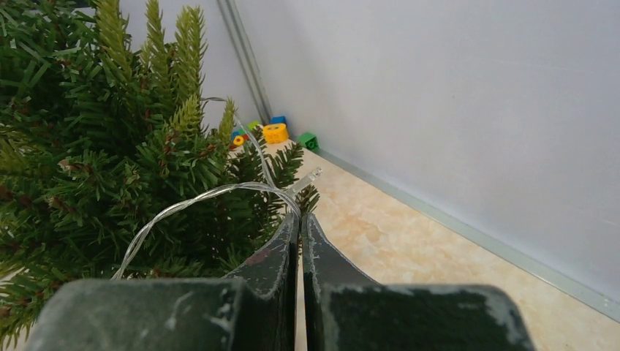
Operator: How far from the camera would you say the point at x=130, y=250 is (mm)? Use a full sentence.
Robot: The point at x=130, y=250 has a depth from the camera of 161 mm.
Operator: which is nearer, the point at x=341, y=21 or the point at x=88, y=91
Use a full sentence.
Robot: Of the point at x=341, y=21 and the point at x=88, y=91, the one in front from the camera's view is the point at x=88, y=91.
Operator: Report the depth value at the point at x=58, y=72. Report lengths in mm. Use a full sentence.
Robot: The distance from the camera to the point at x=58, y=72 comes out to 152 mm.
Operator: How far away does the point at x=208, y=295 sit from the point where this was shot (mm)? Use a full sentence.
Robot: The point at x=208, y=295 appears at a camera distance of 33 mm.
